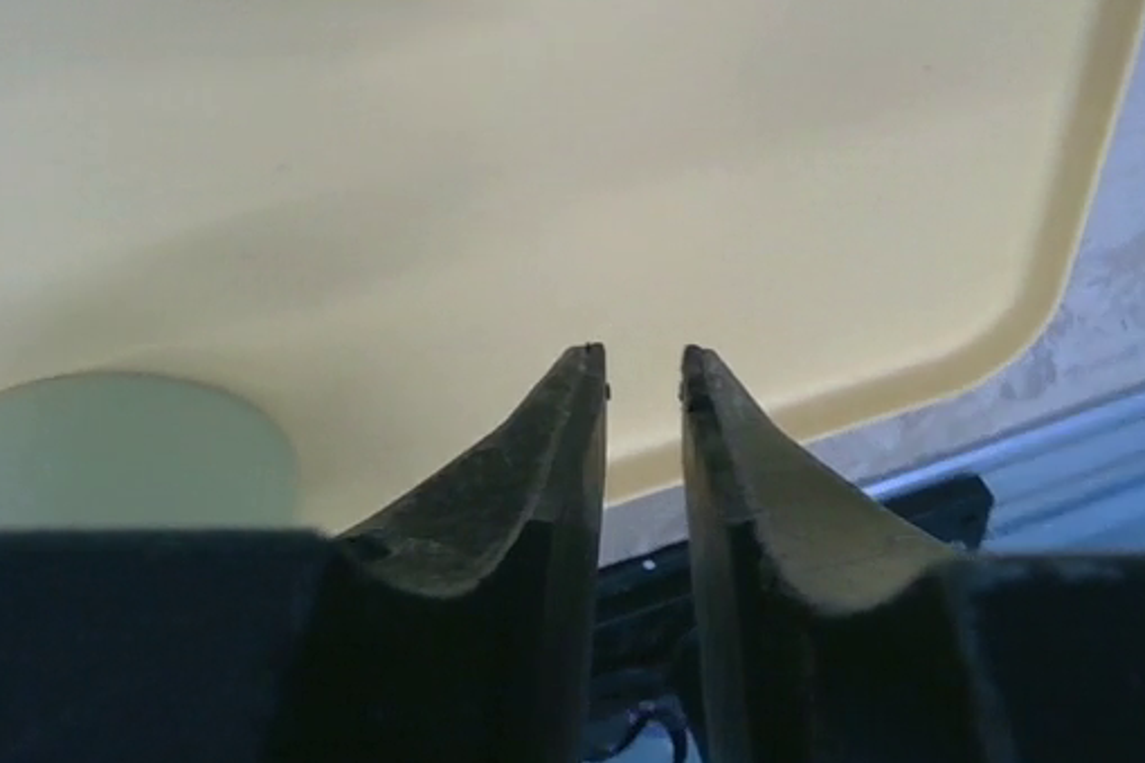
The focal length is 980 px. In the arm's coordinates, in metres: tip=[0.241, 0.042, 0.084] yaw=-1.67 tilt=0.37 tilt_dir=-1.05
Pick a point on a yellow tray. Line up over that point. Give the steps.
Yellow tray: at (302, 50)
Going straight down, the gripper lands at: (525, 168)
Offset right in the picture ≈ -0.040 m
Offset up in the picture ≈ 0.033 m
Picture right, in the arm's axes = (cos(yaw), sin(yaw)) = (cos(-1.67), sin(-1.67)) = (-0.099, -0.995)
Picture up, in the arm's axes = (-sin(yaw), cos(yaw)) = (0.995, -0.099)
Move = offset right × picture right + offset up × picture up = -0.040 × (-0.099, -0.995) + 0.033 × (0.995, -0.099) = (0.037, 0.037) m
Goal = tip + move = (0.241, 0.042) + (0.037, 0.037) = (0.278, 0.079) m
Distance to move = √(0.037² + 0.037²) = 0.052 m
Lined up before moving (within 0.02 m)? 0.052 ≥ 0.02, so no
